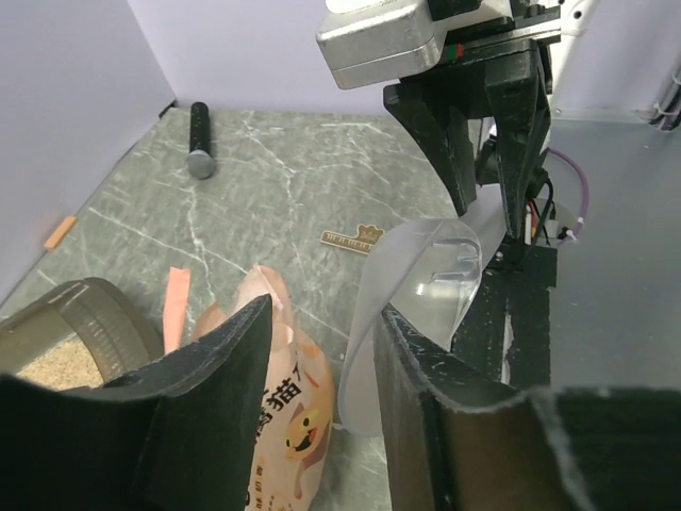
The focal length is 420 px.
If the torn orange strip at (176, 303) gets towed away from the middle of the image, which side goes last, right or left? Right
If the box drawn around the torn orange strip at (176, 303) is expanded until it covers the orange-pink pouch at (285, 399) too, which vertical edge of the box stays where it was, the left or right one? Left
With a dark bar growing down from the image's top, would the orange-pink pouch at (285, 399) stay uncovered longer than the torn orange strip at (176, 303)? Yes
